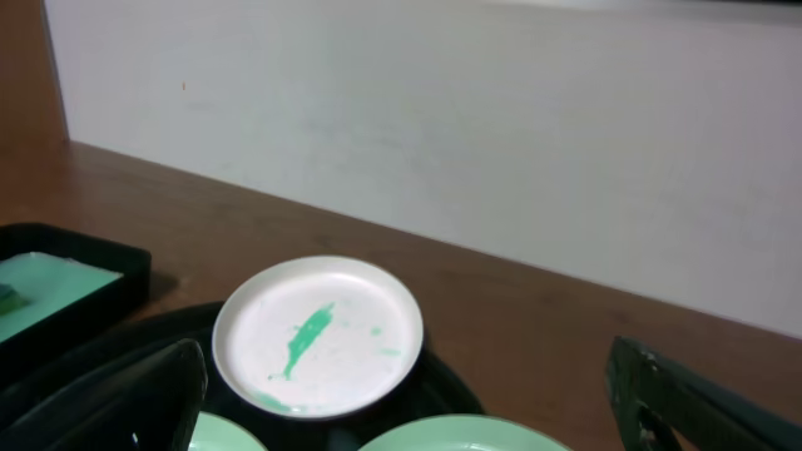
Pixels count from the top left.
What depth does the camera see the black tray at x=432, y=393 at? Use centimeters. 34.0cm
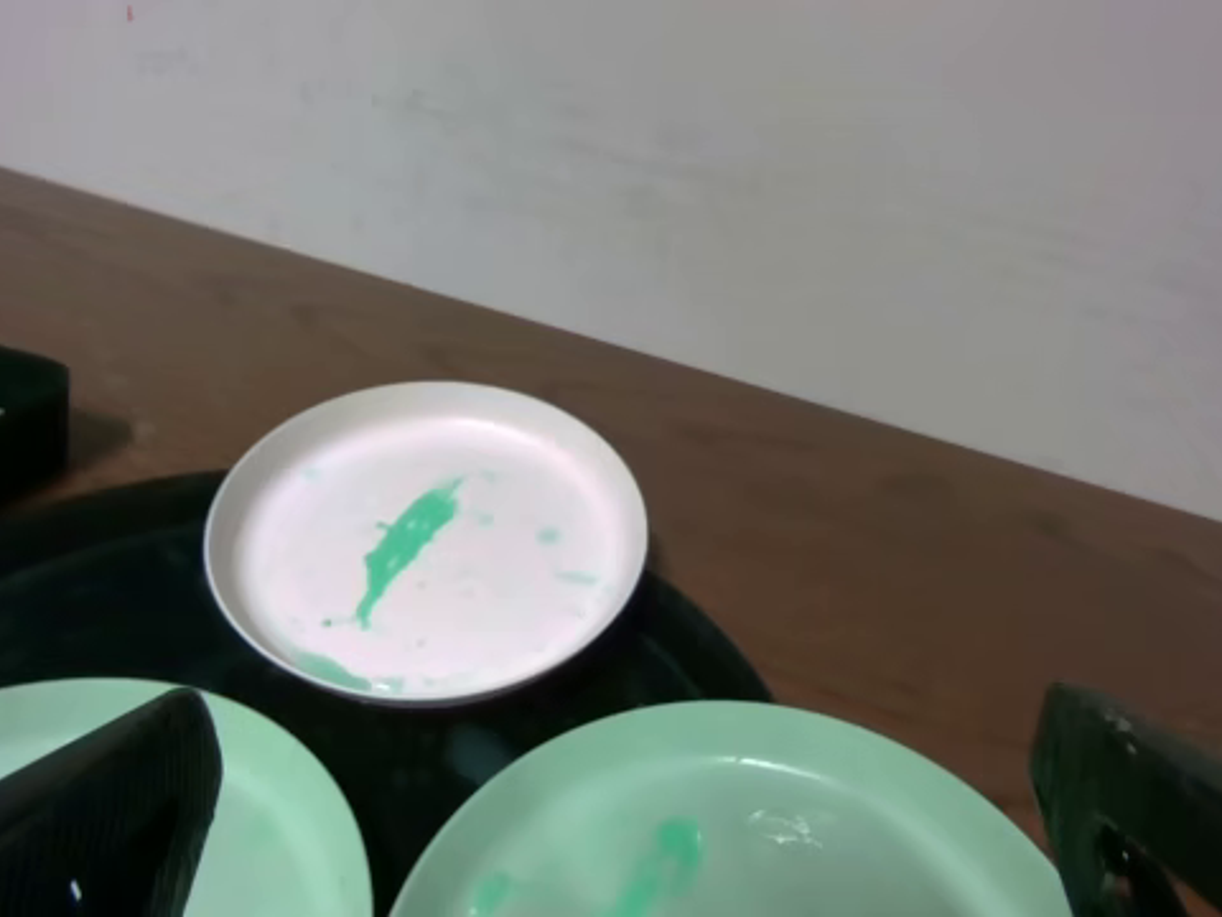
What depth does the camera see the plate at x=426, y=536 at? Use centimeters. 36.4cm
